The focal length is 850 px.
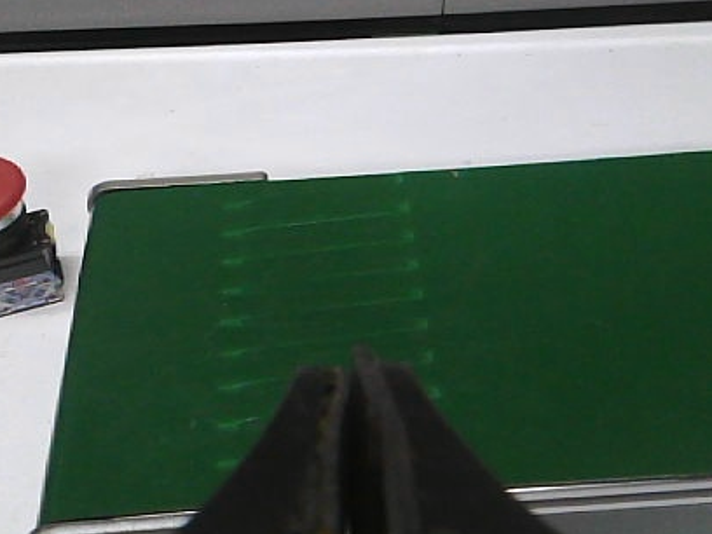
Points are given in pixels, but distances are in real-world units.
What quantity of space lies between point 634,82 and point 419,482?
481mm

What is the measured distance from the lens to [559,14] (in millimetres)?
552

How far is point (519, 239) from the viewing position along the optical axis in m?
0.357

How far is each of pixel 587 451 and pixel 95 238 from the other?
0.214m

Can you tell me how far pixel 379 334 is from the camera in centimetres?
33.0

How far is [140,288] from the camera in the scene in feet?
1.134

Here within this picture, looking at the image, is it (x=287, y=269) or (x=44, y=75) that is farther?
(x=44, y=75)

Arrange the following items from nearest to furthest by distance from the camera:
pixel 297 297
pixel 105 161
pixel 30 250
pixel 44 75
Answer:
pixel 297 297, pixel 30 250, pixel 105 161, pixel 44 75

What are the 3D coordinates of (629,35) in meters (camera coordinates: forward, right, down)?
(0.546, 0.175, -0.148)

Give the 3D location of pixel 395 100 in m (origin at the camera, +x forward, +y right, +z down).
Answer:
(0.512, 0.024, -0.101)

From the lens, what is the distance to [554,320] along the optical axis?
0.332 m

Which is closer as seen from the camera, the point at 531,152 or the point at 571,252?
the point at 571,252

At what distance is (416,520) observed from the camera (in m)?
0.078

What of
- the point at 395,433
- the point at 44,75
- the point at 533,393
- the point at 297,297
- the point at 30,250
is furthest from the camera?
the point at 44,75

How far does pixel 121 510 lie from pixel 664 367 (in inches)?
7.80

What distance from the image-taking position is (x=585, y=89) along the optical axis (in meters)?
0.514

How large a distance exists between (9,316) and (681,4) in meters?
0.447

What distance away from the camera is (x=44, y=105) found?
511 millimetres

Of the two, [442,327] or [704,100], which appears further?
[704,100]

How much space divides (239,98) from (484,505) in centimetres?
45.8

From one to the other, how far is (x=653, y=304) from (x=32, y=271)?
0.276 metres

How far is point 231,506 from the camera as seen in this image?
0.081m

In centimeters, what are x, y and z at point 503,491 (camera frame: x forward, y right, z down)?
(8.4, 1.4, 2.1)
